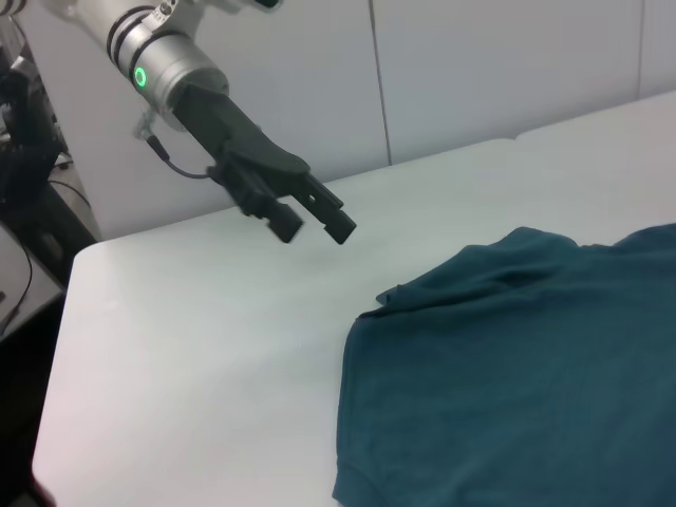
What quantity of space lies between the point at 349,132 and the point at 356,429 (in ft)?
1.60

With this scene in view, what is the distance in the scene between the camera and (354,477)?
403mm

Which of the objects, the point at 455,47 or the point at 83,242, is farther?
the point at 83,242

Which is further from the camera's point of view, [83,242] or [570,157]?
[83,242]

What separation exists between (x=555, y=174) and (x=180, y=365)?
47.6cm

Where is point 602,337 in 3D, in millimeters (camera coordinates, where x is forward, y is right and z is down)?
(473, 189, 60)

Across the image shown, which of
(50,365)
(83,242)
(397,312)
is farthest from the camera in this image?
(83,242)

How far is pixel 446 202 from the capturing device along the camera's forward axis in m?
0.74

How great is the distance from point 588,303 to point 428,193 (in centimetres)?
29.8

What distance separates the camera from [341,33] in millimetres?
771

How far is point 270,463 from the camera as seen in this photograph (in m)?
0.43

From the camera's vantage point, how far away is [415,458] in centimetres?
40.8

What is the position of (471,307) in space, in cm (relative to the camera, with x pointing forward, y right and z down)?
(52.1, 10.3, 4.3)

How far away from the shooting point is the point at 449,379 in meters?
0.46

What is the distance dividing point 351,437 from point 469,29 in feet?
1.87

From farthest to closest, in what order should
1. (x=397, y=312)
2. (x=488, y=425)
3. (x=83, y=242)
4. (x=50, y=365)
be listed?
(x=83, y=242) → (x=50, y=365) → (x=397, y=312) → (x=488, y=425)

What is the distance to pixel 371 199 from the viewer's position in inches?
30.91

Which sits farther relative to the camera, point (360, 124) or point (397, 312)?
point (360, 124)

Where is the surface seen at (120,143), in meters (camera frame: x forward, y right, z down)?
(0.770, -0.268, -0.134)

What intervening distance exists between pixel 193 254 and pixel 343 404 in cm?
33.9

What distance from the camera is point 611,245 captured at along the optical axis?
580mm

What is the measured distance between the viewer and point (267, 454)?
1.444 feet

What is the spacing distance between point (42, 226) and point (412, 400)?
150.3 centimetres
